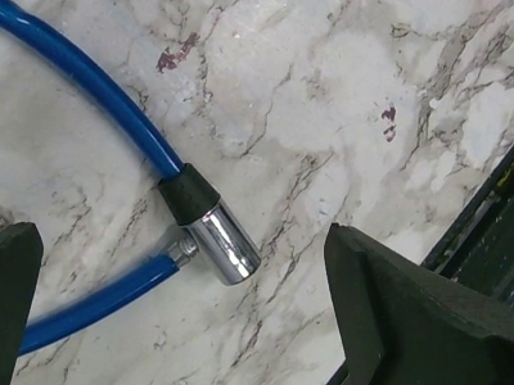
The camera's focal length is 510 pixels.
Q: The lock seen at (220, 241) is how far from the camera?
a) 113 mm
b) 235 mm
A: b
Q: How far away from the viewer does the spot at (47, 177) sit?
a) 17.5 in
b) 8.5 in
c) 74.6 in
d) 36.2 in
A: b
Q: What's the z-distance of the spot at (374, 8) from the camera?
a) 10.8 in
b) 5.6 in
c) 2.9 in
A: a
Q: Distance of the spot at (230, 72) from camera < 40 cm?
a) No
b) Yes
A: b
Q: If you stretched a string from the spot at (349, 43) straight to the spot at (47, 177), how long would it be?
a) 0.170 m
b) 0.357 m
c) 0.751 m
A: a
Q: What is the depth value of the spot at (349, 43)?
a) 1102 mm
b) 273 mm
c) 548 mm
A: b
